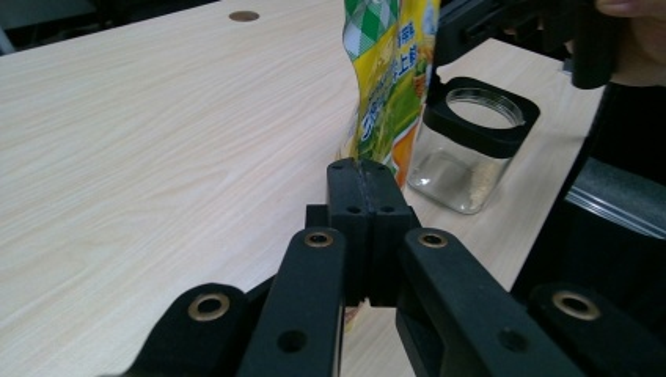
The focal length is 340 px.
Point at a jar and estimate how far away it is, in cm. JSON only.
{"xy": [465, 151], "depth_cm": 25.1}
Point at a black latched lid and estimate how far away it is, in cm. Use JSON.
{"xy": [494, 142], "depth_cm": 22.8}
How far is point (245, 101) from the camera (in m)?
0.386
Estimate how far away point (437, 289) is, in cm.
6.2
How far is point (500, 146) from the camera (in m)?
0.228
